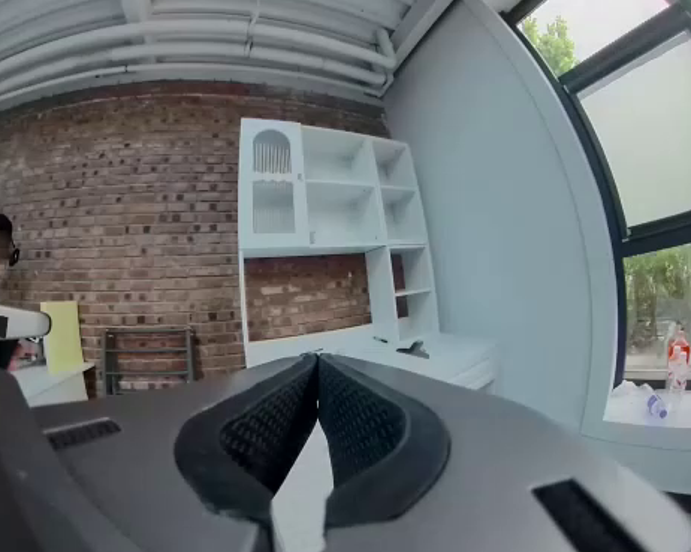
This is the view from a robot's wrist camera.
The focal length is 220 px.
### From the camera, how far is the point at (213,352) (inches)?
41.2 in

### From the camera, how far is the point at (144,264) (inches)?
35.7 in

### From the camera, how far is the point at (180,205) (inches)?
39.4 in

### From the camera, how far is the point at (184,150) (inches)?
39.6 in

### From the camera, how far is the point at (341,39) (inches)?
48.4 in

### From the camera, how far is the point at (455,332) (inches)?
50.4 in

